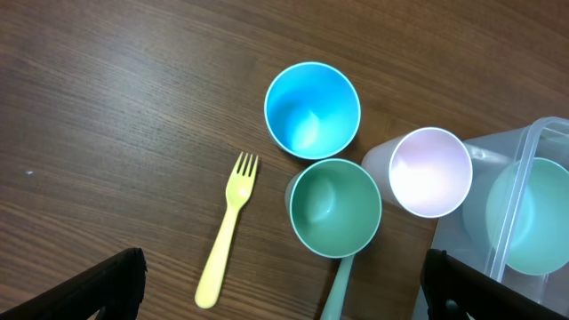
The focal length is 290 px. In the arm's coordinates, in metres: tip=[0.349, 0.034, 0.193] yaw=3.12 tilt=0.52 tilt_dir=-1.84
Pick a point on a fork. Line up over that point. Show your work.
Fork: pixel (242, 178)
Where the gripper would land: (255, 201)
Gap right in the image: about -0.014 m
Gap up in the image: about 0.024 m
Image right, in the arm's axes = (cos(yaw), sin(yaw)) = (cos(3.12), sin(3.12)) = (-1.000, 0.022)
Image up, in the arm's axes = (-sin(yaw), cos(yaw)) = (-0.022, -1.000)
Move = gap right * image right + gap up * image up = -0.014 * (-1.000, 0.022) + 0.024 * (-0.022, -1.000) = (0.013, -0.024) m
Target = tip + move = (0.349, 0.034) + (0.013, -0.024) = (0.362, 0.010) m
Distance to move = sqrt(0.013^2 + (-0.024)^2) = 0.027 m
Lined up before moving (within 0.02 m)? 0.027 >= 0.02, so no
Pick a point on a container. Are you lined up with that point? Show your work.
Container: pixel (504, 152)
Where the gripper would land: (255, 201)
Gap right in the image: about 0.223 m
Gap up in the image: about 0.051 m
Image right, in the arm's axes = (cos(yaw), sin(yaw)) = (cos(3.12), sin(3.12)) = (-1.000, 0.022)
Image up, in the arm's axes = (-sin(yaw), cos(yaw)) = (-0.022, -1.000)
Move = gap right * image right + gap up * image up = 0.223 * (-1.000, 0.022) + 0.051 * (-0.022, -1.000) = (-0.224, -0.046) m
Target = tip + move = (0.349, 0.034) + (-0.224, -0.046) = (0.125, -0.012) m
Distance to move = sqrt((-0.224)^2 + (-0.046)^2) = 0.229 m
Lined up (within 0.02 m)? 0.229 >= 0.02, so no
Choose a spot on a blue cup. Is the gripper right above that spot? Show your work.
Blue cup: pixel (313, 111)
Where the gripper would land: (255, 201)
Gap right in the image: about 0.059 m
Gap up in the image: about 0.094 m
Image right, in the arm's axes = (cos(yaw), sin(yaw)) = (cos(3.12), sin(3.12)) = (-1.000, 0.022)
Image up, in the arm's axes = (-sin(yaw), cos(yaw)) = (-0.022, -1.000)
Move = gap right * image right + gap up * image up = 0.059 * (-1.000, 0.022) + 0.094 * (-0.022, -1.000) = (-0.061, -0.093) m
Target = tip + move = (0.349, 0.034) + (-0.061, -0.093) = (0.288, -0.059) m
Distance to move = sqrt((-0.061)^2 + (-0.093)^2) = 0.111 m
Lined up (within 0.02 m)? 0.111 >= 0.02, so no
